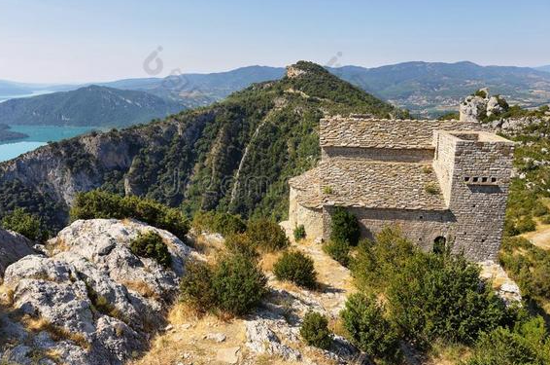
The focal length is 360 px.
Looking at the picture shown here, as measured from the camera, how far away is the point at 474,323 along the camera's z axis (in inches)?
371

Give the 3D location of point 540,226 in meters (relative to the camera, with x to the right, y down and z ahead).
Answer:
(22.86, 3.75, 31.32)

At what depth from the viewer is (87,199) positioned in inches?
544

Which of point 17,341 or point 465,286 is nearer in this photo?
point 17,341

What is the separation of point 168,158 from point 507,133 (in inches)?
2462

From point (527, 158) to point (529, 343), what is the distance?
40630mm

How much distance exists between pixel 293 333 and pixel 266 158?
63832mm

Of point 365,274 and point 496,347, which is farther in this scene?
point 365,274

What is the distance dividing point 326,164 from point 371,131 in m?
2.71

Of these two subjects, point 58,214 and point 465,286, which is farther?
point 58,214

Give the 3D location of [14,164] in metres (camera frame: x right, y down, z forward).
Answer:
(-47.61, -3.38, 65.85)

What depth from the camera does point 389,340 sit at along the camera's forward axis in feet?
27.6

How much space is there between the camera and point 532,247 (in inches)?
1039

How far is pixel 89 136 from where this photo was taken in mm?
78439

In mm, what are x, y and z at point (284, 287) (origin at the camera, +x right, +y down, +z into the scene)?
(303, 3415, 11837)

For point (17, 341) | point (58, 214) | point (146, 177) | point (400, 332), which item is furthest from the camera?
point (146, 177)

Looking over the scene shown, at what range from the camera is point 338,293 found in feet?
41.5

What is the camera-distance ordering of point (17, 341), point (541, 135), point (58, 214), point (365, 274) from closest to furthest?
point (17, 341), point (365, 274), point (541, 135), point (58, 214)

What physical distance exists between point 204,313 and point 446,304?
6305mm

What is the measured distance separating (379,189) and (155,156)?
230 feet

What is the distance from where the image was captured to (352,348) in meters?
8.42

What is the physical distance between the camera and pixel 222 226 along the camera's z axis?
702 inches

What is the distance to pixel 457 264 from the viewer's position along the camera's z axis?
10326 millimetres
